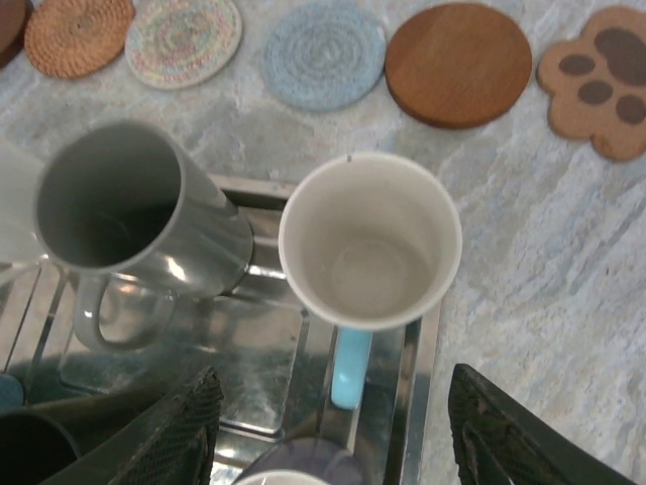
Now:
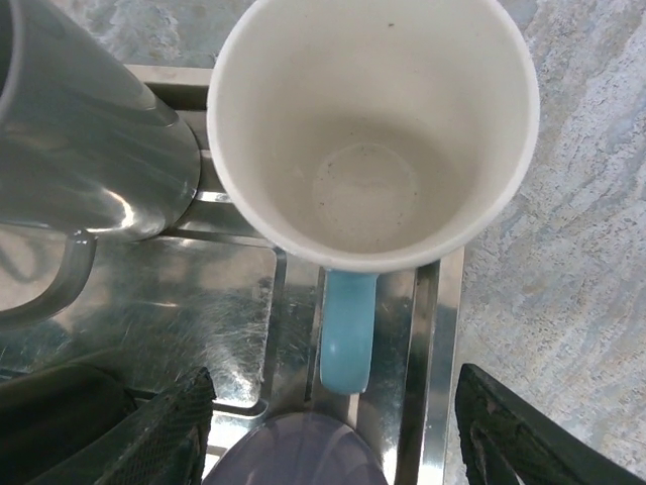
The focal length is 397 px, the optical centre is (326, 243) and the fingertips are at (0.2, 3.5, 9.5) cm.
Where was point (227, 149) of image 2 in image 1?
[287, 242]
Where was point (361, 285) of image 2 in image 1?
[361, 342]
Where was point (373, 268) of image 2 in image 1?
[371, 327]
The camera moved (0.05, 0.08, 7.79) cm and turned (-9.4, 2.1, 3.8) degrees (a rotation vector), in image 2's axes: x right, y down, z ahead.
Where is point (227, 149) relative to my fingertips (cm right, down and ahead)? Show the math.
Match in image 1: (287, 242)
Lens distortion: small
Corrected for the turn = (287, 242) rotated by (9.4, -2.1, -3.8) degrees = (269, 179)
Parallax in x = 269 - 227 = 42 px
Pixels from centre = 269 - 326 = -57 px
Depth = (focal length * move right - pixels from centre * move ahead) / parallax = (397 * 0.05 - (-57) * 7.79) / 42 = (19.85 - (-444.03)) / 42 = 463.88 / 42 = 11.0 cm
Right of the camera = (x - centre x) * depth / focal length = (227 - 326) * 11.0 / 397 = -2.7 cm
Down from the camera = (y - centre y) * depth / focal length = (149 - 243) * 11.0 / 397 = -2.6 cm
From the fingertips = (right, down, depth) - fingertips = (-2.7, -2.6, 11.0) - (0.2, 3.5, 9.5) = (-2.9, -6.1, 1.5) cm
Is that point where the fingertips would close? no
